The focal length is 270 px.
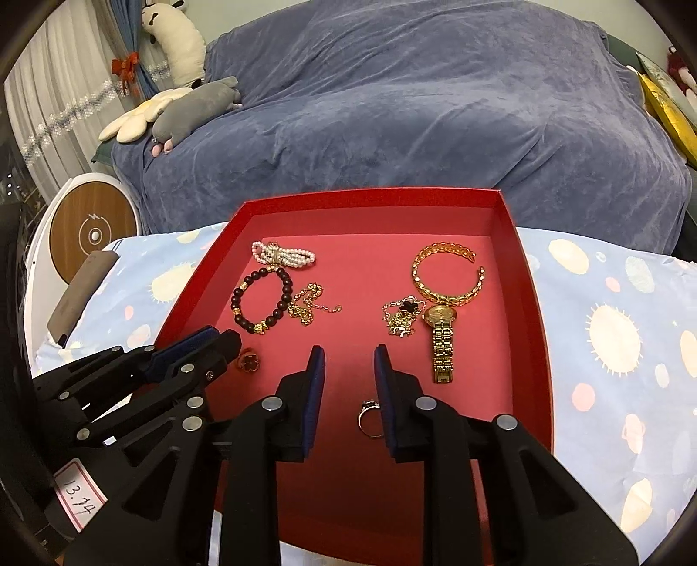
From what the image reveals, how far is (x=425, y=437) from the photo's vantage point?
2.50 inches

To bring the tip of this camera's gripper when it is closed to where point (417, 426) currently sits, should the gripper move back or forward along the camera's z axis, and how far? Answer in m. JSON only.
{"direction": "back", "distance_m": 0.061}

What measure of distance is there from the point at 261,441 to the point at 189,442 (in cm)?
2.3

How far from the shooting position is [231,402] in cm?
16.7

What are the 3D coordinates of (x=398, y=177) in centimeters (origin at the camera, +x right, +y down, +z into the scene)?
(12.1, -25.5, 60.8)

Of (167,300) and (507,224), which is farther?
(167,300)

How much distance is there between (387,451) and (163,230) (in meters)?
1.219

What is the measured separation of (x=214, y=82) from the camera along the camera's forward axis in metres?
0.830

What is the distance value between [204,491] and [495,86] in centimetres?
98.5

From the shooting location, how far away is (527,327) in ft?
0.414

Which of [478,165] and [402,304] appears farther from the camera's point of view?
[478,165]

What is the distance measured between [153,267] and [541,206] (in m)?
0.798

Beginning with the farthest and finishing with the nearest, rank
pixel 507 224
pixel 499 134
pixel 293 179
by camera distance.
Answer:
pixel 293 179, pixel 499 134, pixel 507 224

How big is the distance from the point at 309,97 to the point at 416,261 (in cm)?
86.7

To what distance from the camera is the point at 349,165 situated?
0.627 metres

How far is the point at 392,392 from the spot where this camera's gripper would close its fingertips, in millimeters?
48

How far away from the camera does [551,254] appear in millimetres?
196

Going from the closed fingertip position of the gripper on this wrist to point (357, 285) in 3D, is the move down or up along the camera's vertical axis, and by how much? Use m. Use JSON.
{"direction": "up", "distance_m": 0.034}

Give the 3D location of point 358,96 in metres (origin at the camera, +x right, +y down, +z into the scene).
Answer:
(0.028, -0.533, 0.632)

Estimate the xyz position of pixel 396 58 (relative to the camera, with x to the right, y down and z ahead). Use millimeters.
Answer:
(166, -786, 683)

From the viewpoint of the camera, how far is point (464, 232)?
22.0cm

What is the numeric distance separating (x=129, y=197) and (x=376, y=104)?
1.055m

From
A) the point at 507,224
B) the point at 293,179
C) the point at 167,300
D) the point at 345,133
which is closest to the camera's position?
the point at 507,224

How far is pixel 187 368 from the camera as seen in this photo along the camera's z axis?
0.102m

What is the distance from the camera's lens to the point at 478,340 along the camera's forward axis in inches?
6.41

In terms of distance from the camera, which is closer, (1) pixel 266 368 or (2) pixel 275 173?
(1) pixel 266 368

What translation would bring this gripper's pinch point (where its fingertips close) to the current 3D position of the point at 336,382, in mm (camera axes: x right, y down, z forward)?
(-9, 29, 38)
